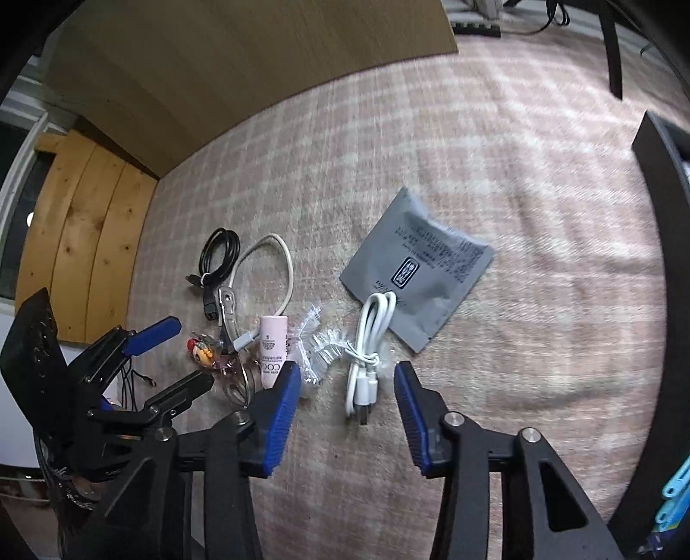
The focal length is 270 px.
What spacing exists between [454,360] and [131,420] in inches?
7.97

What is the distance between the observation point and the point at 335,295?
186mm

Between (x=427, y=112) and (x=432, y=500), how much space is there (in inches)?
11.44

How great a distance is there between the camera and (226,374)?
20.8 centimetres

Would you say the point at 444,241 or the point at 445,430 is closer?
the point at 445,430

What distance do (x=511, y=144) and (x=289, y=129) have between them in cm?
22.3

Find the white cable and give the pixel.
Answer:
[367,345]

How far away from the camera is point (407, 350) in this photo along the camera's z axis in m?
0.157

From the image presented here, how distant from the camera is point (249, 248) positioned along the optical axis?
233 mm

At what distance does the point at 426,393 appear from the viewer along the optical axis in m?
0.095

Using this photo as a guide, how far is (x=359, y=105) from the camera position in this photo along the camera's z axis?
8.22 inches

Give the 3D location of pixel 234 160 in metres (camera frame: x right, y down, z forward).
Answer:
(-0.141, -0.173, 0.285)

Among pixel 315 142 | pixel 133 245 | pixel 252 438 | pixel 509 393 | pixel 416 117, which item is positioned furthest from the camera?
pixel 133 245

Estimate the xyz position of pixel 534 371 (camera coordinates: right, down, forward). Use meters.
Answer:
(0.107, 0.043, 0.119)

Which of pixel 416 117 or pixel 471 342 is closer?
pixel 471 342

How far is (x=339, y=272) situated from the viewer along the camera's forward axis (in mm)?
188

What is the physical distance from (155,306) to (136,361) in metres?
0.118

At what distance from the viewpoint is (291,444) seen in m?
0.183
